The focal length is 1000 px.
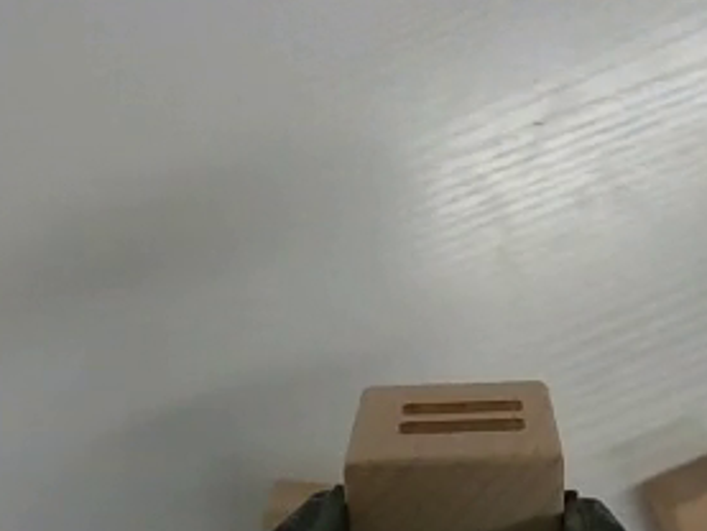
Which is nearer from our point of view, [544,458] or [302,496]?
[544,458]

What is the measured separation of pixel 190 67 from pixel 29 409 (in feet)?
0.34

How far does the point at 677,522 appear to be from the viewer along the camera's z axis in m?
0.26

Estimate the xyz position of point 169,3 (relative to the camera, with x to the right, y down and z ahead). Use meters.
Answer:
(-0.046, -0.067, 0.280)

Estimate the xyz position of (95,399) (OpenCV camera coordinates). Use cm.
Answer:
(-7.0, 3.7, 28.5)

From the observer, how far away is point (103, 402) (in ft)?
0.94

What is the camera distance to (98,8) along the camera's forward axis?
281 millimetres

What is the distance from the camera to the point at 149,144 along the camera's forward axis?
28.2 cm

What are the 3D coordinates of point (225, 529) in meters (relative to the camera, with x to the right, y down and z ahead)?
(-0.036, 0.075, 0.286)

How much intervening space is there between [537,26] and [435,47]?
0.03 metres

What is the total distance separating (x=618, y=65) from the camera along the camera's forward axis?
0.28 m

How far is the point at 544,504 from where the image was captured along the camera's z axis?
0.13 metres

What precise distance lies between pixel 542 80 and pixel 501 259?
5.0 centimetres

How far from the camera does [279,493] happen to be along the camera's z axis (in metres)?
0.28

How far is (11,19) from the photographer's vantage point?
0.28 metres

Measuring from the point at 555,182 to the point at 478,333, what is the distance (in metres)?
0.05

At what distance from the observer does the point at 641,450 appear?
0.28m

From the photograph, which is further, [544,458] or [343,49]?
[343,49]

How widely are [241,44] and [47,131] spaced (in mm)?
56

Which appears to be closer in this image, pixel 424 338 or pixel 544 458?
pixel 544 458
